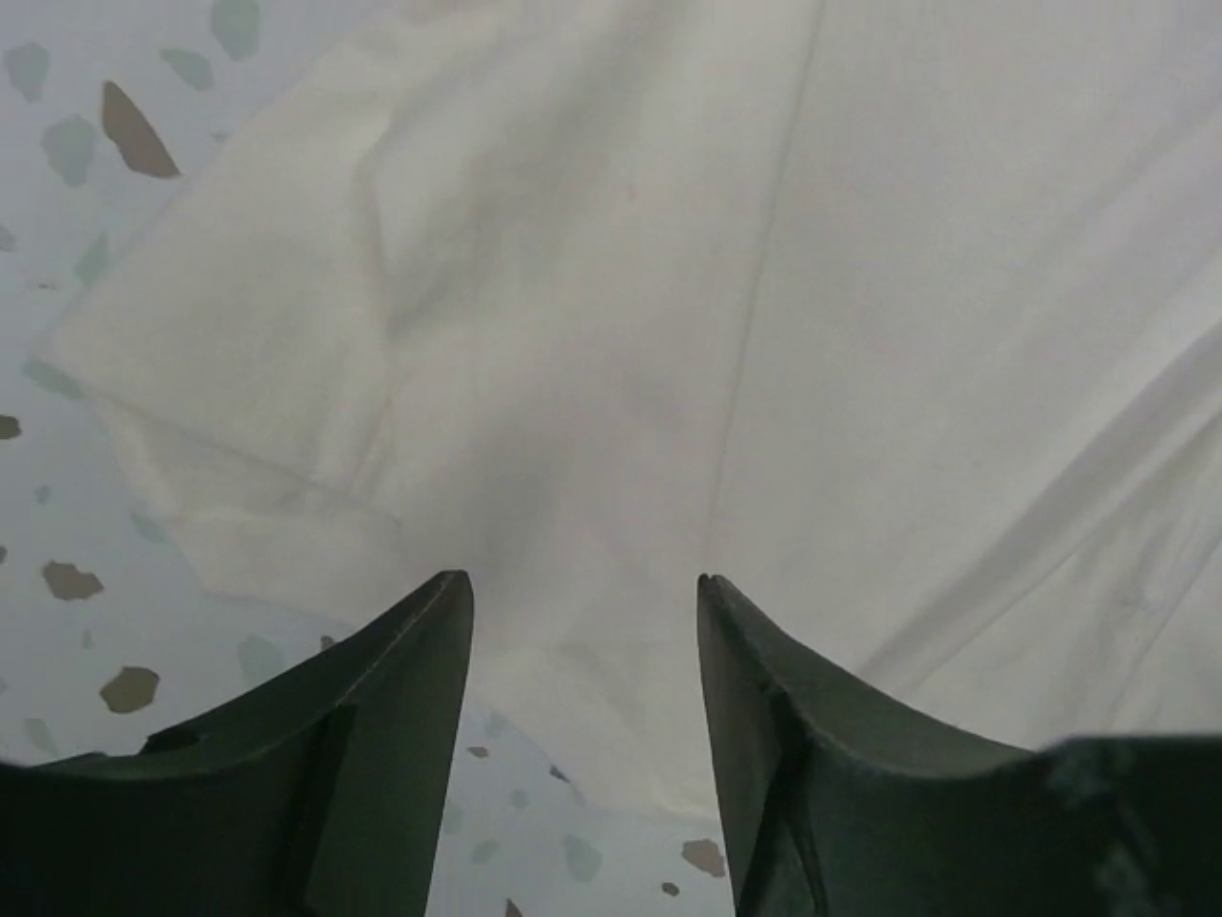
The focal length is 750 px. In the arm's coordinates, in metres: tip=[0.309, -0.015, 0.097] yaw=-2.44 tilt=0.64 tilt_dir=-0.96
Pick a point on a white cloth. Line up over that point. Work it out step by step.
White cloth: pixel (587, 304)
Where the gripper would land: (574, 483)
Gap right in the image ≈ 0.004 m
Gap up in the image ≈ 0.056 m
Image right, in the arm's axes = (cos(yaw), sin(yaw)) = (cos(-2.44), sin(-2.44)) = (-0.764, -0.645)
Image up, in the arm's axes = (-sin(yaw), cos(yaw)) = (0.645, -0.764)
Move = gap right · image right + gap up · image up = 0.004 · (-0.764, -0.645) + 0.056 · (0.645, -0.764) = (0.033, -0.045) m
Target = tip + move = (0.309, -0.015) + (0.033, -0.045) = (0.342, -0.060) m
Length of the move = √(0.033² + (-0.045)²) = 0.056 m
Lined up before the move (within 0.02 m)? 0.056 ≥ 0.02, so no
